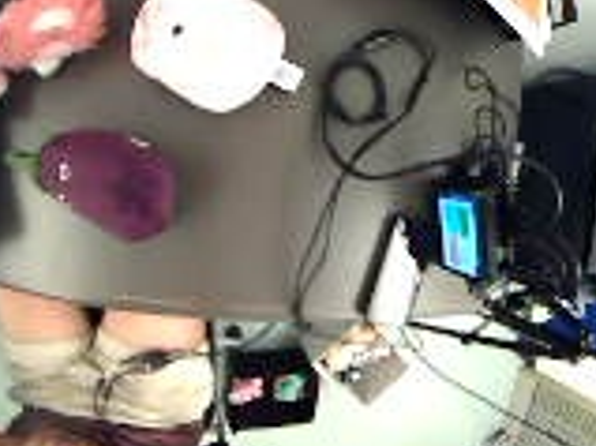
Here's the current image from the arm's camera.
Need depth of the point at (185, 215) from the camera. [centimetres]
28 centimetres.
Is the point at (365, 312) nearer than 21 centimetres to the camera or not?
No.
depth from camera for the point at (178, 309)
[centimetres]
Somewhere near 30 centimetres.
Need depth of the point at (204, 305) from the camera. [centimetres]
Maybe 31 centimetres.
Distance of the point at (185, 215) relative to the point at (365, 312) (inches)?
It's about 10 inches.
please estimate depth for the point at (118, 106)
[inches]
That's 9 inches.
